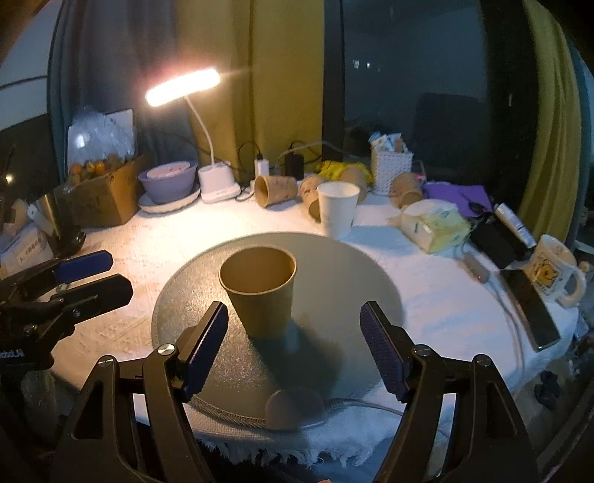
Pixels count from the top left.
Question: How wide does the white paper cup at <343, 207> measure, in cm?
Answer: about 5.8 cm

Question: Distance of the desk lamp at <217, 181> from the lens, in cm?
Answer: about 55.1 cm

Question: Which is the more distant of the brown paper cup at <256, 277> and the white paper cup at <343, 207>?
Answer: the white paper cup

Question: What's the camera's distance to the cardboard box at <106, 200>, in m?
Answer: about 0.391 m

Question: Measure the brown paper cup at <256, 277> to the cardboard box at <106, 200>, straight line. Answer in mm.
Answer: about 447 mm

